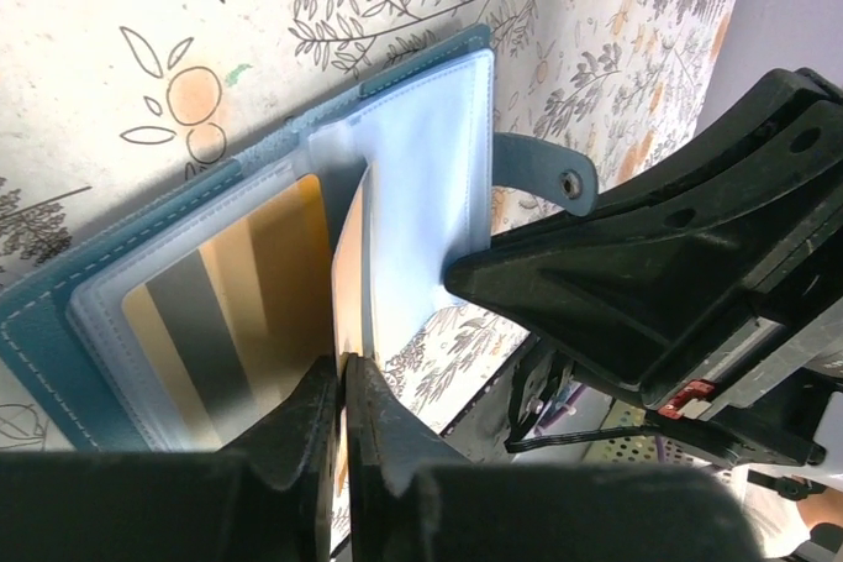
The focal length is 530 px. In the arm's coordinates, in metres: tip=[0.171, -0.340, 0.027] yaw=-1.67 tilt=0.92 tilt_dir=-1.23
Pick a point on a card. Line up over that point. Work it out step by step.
Card: at (227, 314)
Going straight down, the gripper lands at: (295, 343)
Error right in the picture: about -0.031 m
Error up in the picture: about 0.029 m
Picture right, in the arm's axes = (cos(yaw), sin(yaw)) = (cos(-1.67), sin(-1.67)) = (-0.099, -0.995)
Picture up, in the arm's axes = (-sin(yaw), cos(yaw)) = (0.995, -0.099)
Move = error right * picture right + error up * picture up = -0.031 * (-0.099, -0.995) + 0.029 * (0.995, -0.099) = (0.032, 0.028) m
Target = tip + move = (0.171, -0.340) + (0.032, 0.028) = (0.203, -0.312) m
Distance to move = sqrt(0.032^2 + 0.028^2) = 0.043 m
Lined up already (within 0.02 m)? 0.043 >= 0.02, so no
